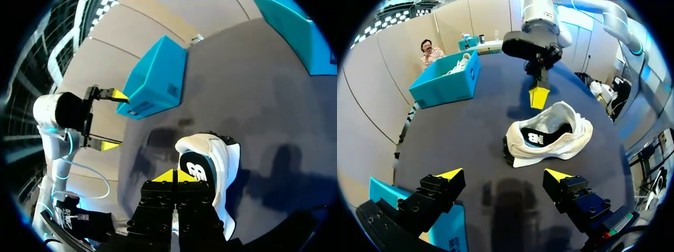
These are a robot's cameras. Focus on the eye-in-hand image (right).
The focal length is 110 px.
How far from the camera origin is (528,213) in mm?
210

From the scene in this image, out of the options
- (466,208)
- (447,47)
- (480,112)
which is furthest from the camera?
(447,47)

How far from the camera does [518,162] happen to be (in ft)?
0.885

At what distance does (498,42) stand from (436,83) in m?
1.597

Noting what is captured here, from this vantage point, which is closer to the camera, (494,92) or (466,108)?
(466,108)

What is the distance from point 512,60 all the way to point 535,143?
721 mm

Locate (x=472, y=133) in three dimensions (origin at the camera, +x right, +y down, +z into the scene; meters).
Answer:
(-0.104, 0.016, 0.354)

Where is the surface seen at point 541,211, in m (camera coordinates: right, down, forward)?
(0.092, 0.206, 0.209)

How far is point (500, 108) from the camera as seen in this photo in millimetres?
411

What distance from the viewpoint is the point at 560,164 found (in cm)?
27.7

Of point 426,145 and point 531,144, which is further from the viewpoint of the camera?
point 426,145

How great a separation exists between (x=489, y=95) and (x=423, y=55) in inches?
72.73

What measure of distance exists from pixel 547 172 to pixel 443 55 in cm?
211.9

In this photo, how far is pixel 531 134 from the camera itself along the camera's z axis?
252mm

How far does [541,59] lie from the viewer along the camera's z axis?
16.8 centimetres

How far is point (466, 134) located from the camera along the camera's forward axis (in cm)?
35.5

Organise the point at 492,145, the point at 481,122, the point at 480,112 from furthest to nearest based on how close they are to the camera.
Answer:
the point at 480,112, the point at 481,122, the point at 492,145

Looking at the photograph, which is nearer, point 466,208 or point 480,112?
point 466,208

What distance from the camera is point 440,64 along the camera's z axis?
1.922ft

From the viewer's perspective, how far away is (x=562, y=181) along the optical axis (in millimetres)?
67

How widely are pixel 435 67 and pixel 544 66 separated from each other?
0.719 meters

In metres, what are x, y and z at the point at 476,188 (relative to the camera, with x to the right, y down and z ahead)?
(-0.073, 0.156, 0.255)

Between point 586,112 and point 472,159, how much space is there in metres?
0.484
